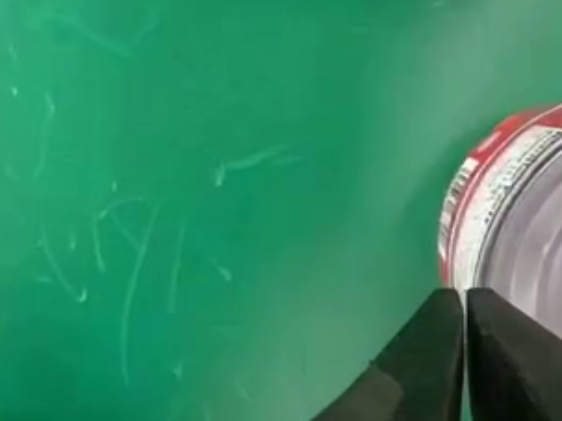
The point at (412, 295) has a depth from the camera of 18cm.
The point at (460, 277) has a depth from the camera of 12cm.
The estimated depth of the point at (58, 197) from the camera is 18cm.
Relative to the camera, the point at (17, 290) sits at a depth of 19cm.
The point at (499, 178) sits 11cm from the camera.
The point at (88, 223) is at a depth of 19cm.
